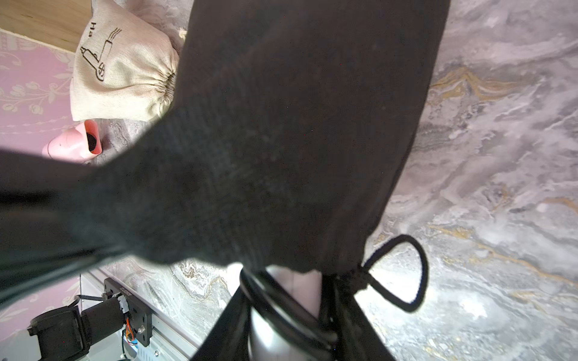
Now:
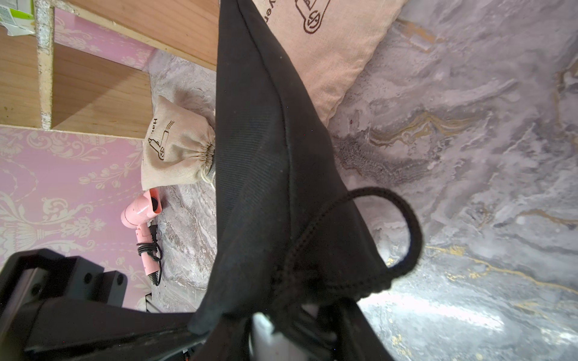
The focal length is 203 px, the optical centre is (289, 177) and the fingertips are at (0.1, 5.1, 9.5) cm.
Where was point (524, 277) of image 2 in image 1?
[527, 266]
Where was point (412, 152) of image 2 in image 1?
[435, 115]
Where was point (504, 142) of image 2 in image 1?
[550, 116]
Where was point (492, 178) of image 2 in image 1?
[523, 157]
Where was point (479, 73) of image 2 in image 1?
[544, 25]
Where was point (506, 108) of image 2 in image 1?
[563, 74]
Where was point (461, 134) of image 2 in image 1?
[499, 101]
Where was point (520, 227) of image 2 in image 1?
[539, 215]
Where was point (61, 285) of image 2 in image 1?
out of view
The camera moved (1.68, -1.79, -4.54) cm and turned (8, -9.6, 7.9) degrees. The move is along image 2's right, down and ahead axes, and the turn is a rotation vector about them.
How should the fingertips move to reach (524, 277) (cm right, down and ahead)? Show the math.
Same point in image 1: (527, 266)
Lens distortion: small
With the camera's turn undone = (527, 266) rotated by (-8, 9.6, -7.9) degrees = (673, 284)
Shift in x = 673 - 524 = 149 px
Pixels from centre = 673 - 289 = 384 px
Depth = (focal length * move right - pixels from centre * move ahead) / shift = (203 * 1.68 - 384 * (-4.54)) / 149 = (341.04 - (-1743.36)) / 149 = 2084.4 / 149 = 14.0 cm
Right of the camera ~ 16.3 cm
Down from the camera ~ 6.5 cm
Offset = (right, down, depth) - fingertips = (16.3, 6.5, 14.0) - (0.1, 5.1, 9.5) = (16.2, 1.4, 4.5) cm
Would the fingertips close on that exact spot? no
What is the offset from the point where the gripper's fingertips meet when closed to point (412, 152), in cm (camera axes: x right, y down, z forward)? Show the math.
Same point in image 1: (435, 115)
Lens distortion: small
With the camera's turn undone = (435, 115) rotated by (-8, 9.6, -7.9) degrees = (476, 115)
Shift in x = 476 - 412 = 64 px
Pixels from centre = 476 - 289 = 187 px
Depth = (focal length * move right - pixels from centre * move ahead) / shift = (203 * 1.68 - 187 * (-4.54)) / 64 = (341.04 - (-848.98)) / 64 = 1190.02 / 64 = 18.6 cm
Right of the camera ~ 11.3 cm
Down from the camera ~ -2.1 cm
Offset = (right, down, depth) - fingertips = (11.3, -2.1, 18.6) - (0.1, 5.1, 9.5) = (11.2, -7.2, 9.1) cm
Would the fingertips close on that exact spot? no
